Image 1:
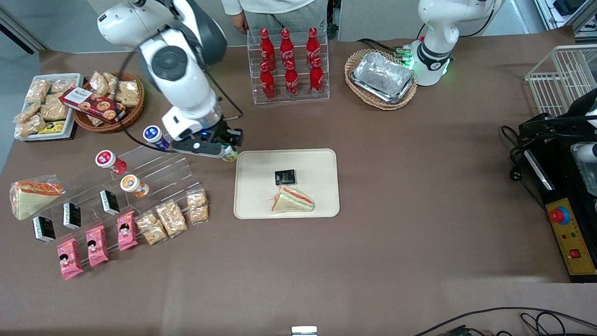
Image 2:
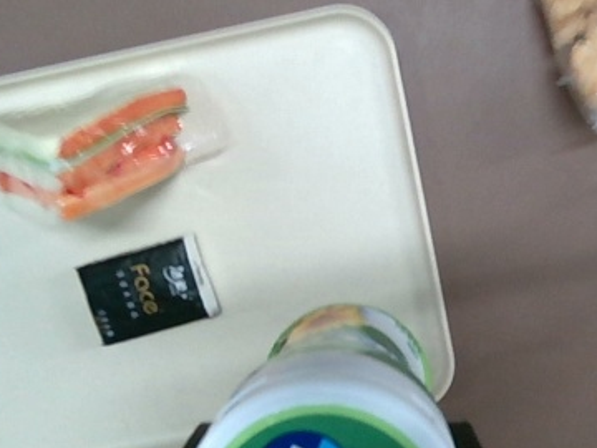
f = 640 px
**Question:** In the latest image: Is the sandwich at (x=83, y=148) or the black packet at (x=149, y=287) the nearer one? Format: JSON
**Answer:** {"answer": "sandwich"}

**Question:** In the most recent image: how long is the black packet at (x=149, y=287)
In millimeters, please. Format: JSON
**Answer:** {"answer_mm": 75}

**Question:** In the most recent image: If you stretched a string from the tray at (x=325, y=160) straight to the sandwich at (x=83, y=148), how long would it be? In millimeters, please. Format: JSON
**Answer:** {"answer_mm": 145}

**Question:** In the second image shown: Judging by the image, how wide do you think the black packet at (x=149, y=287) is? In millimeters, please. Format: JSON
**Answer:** {"answer_mm": 52}

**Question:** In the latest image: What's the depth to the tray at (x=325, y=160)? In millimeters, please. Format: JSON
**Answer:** {"answer_mm": 414}

